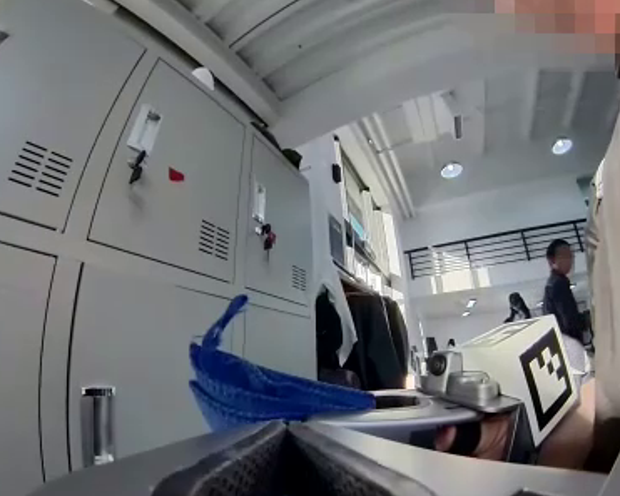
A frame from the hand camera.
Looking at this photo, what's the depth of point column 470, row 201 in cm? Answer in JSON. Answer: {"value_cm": 592.2}
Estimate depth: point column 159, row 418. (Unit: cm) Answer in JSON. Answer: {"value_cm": 25.1}
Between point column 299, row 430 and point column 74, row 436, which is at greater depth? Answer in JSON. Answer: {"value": "point column 74, row 436"}
